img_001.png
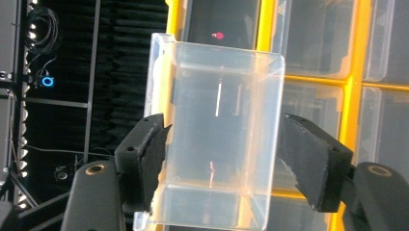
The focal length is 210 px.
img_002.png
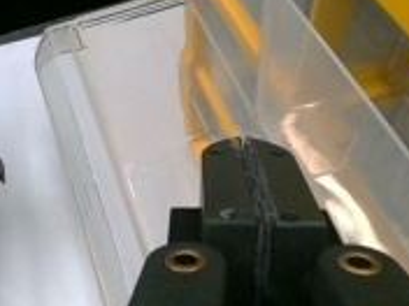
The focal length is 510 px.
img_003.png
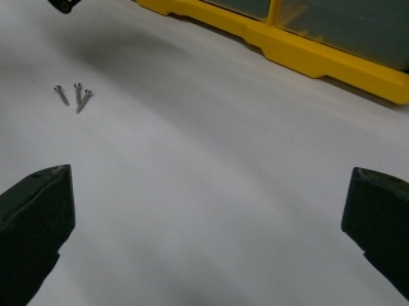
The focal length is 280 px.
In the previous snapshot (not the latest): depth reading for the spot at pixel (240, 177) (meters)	0.1
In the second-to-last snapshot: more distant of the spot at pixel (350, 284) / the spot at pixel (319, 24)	spot at pixel (319, 24)
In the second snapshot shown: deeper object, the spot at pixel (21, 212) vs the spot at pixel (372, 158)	spot at pixel (21, 212)
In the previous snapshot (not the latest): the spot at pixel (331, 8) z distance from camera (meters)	0.2
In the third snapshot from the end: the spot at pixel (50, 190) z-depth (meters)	2.0
